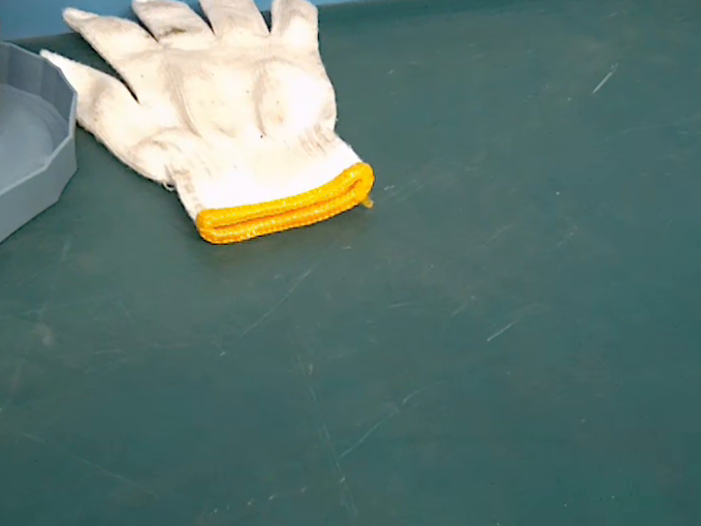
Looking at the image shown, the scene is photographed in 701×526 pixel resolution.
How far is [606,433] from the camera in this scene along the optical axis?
0.207 meters

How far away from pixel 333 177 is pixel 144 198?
2.88 inches

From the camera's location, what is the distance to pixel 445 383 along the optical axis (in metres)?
0.216

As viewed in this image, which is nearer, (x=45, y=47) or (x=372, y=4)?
(x=45, y=47)

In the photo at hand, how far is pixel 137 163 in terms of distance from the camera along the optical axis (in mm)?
270

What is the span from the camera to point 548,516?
0.188 m

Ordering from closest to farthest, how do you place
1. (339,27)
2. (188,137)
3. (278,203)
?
(278,203), (188,137), (339,27)

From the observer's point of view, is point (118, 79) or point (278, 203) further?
point (118, 79)

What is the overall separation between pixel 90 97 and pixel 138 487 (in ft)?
0.531

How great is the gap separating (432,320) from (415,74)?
0.146 m

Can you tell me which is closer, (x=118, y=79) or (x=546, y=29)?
(x=118, y=79)

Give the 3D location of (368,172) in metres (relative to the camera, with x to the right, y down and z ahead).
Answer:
(0.007, -0.031, 0.259)

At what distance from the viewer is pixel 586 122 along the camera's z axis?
318mm

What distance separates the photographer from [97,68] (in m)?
0.323

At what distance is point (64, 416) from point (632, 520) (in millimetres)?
162

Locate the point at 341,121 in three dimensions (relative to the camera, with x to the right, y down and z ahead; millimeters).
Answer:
(-4, -58, 307)

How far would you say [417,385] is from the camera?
214 millimetres

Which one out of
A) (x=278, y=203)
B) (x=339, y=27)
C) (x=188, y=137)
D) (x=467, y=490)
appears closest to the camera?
(x=467, y=490)

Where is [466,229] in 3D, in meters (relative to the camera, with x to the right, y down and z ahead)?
(0.044, -0.011, 0.263)

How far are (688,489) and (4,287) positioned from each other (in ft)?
0.723

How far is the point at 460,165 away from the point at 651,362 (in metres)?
0.107

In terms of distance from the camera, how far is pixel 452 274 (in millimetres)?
247

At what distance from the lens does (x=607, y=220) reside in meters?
0.271
